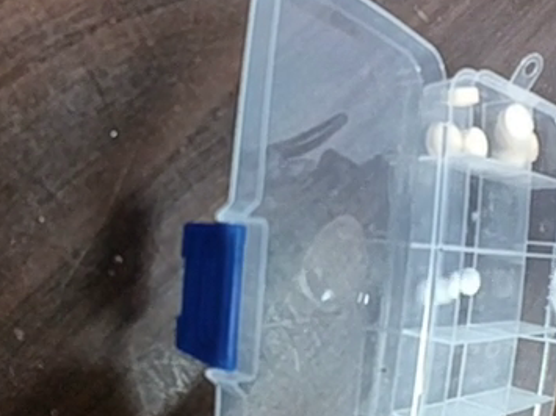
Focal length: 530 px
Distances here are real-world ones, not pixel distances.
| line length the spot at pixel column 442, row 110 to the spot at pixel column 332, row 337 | 0.07 metres |
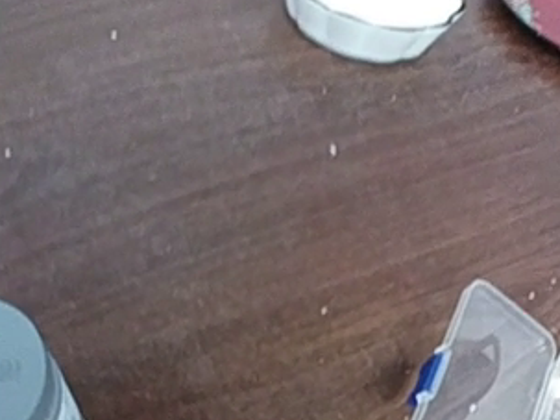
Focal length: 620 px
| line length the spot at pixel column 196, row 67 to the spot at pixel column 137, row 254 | 0.15 metres |
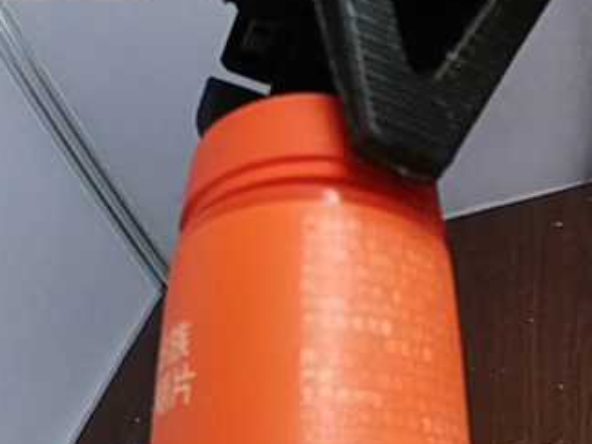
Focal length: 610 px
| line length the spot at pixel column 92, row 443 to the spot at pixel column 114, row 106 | 0.47 metres |
